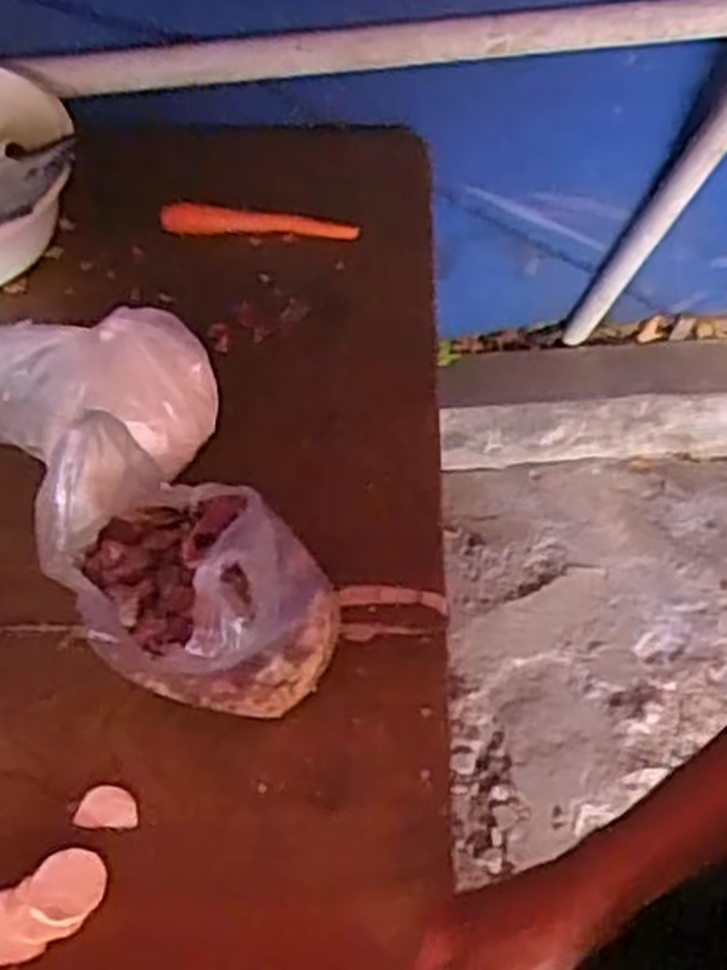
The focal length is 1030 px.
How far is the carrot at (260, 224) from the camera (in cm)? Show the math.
Opposite edges: (159, 220), (358, 226)
Real span ≈ 19.2 cm
Span in the image = √((358 - 159)² + (226 - 220)²) = 199 px
Depth = focal length × real span / span in the image = 1030 × 19.2 / 199 = 99.4 cm
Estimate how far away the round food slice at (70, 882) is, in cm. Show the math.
Opposite edges: (23, 884), (108, 883)
Real span ≈ 5.1 cm
Span in the image = √((108 - 23)² + (884 - 883)²) = 85 px
Depth = focal length × real span / span in the image = 1030 × 5.1 / 85 = 61.8 cm
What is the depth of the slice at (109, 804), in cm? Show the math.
Opposite edges: (72, 812), (138, 812)
Real span ≈ 4.2 cm
Span in the image = 138 - 72 = 66 px
Depth = focal length × real span / span in the image = 1030 × 4.2 / 66 = 65.5 cm
